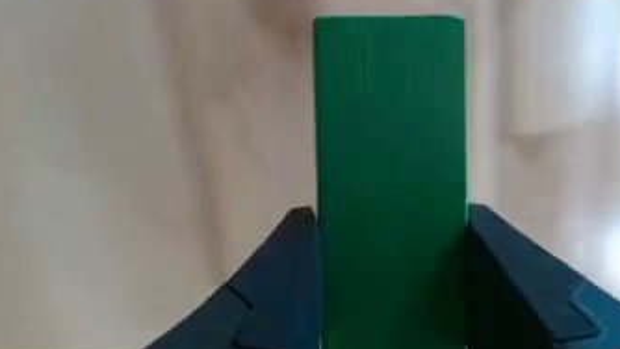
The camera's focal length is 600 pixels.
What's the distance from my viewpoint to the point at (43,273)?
~5.8 in

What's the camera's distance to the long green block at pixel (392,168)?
~3.6 in

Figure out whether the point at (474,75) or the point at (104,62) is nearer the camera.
The point at (104,62)

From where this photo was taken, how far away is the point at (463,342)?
~3.6 in

